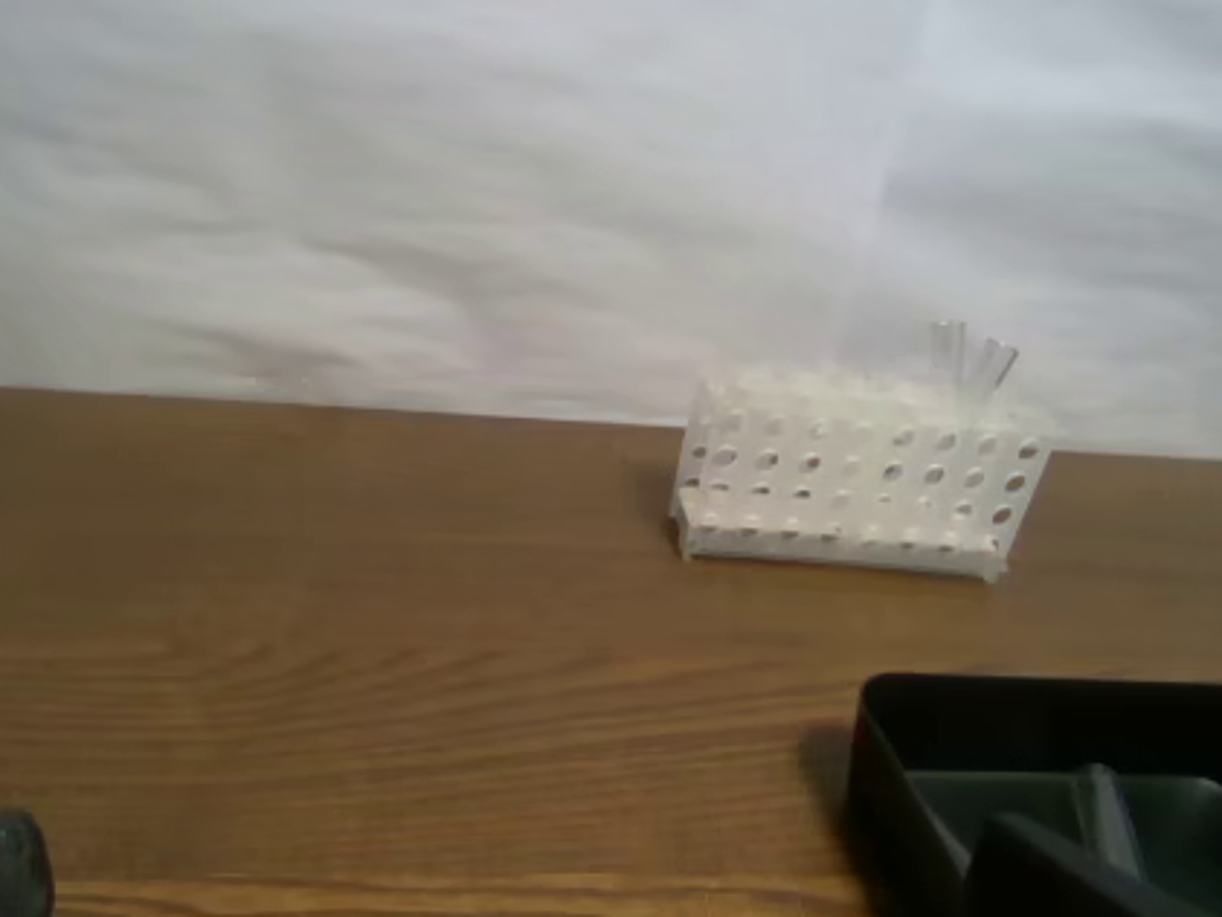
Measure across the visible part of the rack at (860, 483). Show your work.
Real size ≈ 18.9 cm
Edge pixels: (686, 428), (1047, 459)
Apparent size = √((1047 − 686)² + (459 − 428)²) = 362 px
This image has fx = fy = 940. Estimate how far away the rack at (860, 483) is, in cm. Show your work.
Depth = focal length × real size / apparent size = 940 × 18.9 / 362 = 49.1 cm
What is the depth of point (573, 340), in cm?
62.0
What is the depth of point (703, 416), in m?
0.48
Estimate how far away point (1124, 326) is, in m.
0.64
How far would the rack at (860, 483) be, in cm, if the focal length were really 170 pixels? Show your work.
Depth = focal length × real size / apparent size = 170 × 18.9 / 362 = 8.9 cm
